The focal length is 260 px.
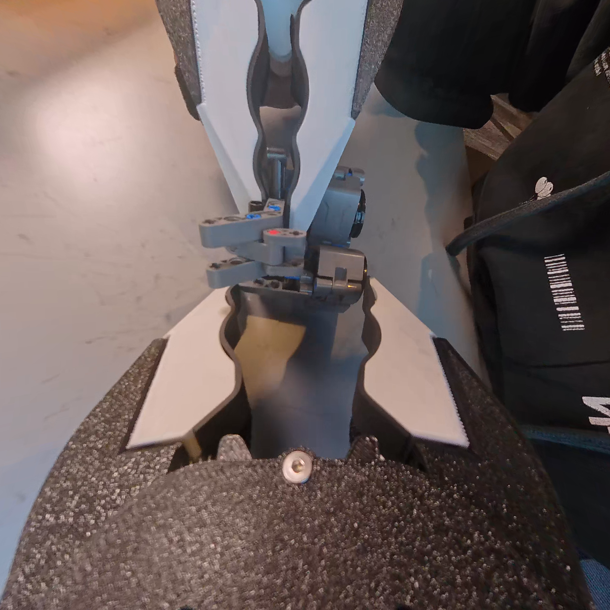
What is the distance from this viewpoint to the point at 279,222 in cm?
9.7

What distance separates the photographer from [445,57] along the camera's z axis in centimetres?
24.9

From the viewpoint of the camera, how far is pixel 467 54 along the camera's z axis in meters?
0.247

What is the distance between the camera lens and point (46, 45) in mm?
152

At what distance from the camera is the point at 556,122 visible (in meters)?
0.177

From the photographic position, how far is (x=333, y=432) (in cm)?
15.2

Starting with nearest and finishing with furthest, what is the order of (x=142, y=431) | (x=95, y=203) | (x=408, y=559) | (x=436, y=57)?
(x=408, y=559) < (x=142, y=431) < (x=95, y=203) < (x=436, y=57)

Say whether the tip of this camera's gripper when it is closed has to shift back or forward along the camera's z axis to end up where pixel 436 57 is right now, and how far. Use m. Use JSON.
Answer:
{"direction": "forward", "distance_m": 0.096}

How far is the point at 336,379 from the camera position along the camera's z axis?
0.534 feet

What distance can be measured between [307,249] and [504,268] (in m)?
0.151

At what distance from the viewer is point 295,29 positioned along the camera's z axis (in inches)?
3.81

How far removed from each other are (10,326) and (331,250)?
0.149m

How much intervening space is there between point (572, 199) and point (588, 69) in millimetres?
103

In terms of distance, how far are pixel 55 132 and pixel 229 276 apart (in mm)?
149

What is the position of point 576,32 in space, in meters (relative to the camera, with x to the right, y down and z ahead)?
(0.226, -0.227, 0.213)

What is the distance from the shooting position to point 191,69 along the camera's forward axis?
0.098m

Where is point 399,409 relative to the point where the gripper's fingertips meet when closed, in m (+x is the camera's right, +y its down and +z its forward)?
(0.025, 0.042, -0.085)

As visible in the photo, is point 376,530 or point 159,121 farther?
point 159,121

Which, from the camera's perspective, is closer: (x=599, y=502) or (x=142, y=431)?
(x=142, y=431)

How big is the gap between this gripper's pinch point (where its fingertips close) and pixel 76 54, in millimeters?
198

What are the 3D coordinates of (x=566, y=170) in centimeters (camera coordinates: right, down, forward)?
(16.7, -8.6, 16.4)

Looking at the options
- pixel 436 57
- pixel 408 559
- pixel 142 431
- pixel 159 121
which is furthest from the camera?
pixel 436 57

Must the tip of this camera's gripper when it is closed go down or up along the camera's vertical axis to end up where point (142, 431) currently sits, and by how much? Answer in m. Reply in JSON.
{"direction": "down", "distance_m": 0.045}

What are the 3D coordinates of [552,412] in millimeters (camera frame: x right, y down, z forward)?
(149, 65, 154)

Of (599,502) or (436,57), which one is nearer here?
(599,502)

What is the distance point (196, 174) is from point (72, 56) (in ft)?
0.325

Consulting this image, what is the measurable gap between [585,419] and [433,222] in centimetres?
17.6
